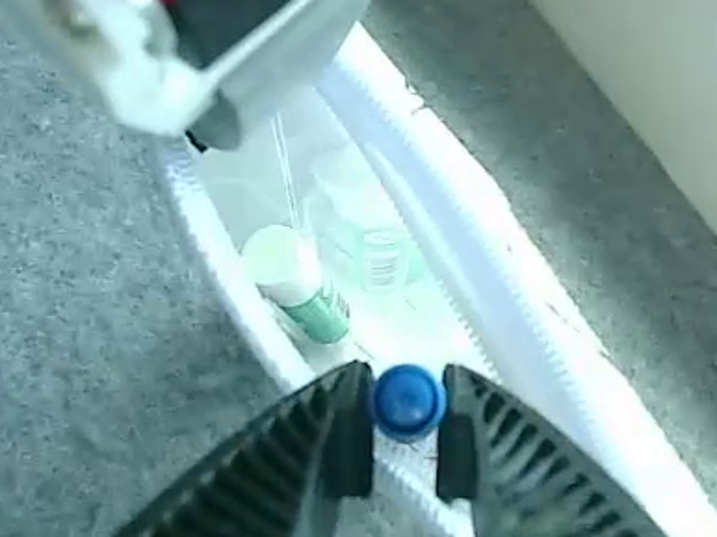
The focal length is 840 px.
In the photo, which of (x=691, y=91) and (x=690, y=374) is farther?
(x=691, y=91)

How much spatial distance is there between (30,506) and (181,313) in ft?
0.279

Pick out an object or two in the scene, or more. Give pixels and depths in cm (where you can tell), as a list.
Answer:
- blue-capped pen (409, 398): 12.8 cm
- pouch (535, 322)

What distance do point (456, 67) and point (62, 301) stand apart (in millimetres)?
265

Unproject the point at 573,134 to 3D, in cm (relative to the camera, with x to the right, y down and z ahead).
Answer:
(12.6, -7.9, 48.1)

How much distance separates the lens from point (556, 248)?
41.9 cm

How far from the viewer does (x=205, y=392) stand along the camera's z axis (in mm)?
311

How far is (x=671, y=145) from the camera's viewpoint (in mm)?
485

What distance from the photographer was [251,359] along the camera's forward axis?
0.325 meters

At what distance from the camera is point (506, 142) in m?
0.455

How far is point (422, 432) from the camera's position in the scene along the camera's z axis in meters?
0.128

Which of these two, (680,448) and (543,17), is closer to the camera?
(680,448)

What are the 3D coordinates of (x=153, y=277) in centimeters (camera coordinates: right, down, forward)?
(-7.8, 0.3, 33.3)

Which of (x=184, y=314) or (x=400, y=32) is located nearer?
(x=184, y=314)

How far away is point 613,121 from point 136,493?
0.358 m

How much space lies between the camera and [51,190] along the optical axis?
0.341 m

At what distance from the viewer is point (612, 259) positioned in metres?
0.428

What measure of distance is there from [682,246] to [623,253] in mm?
47
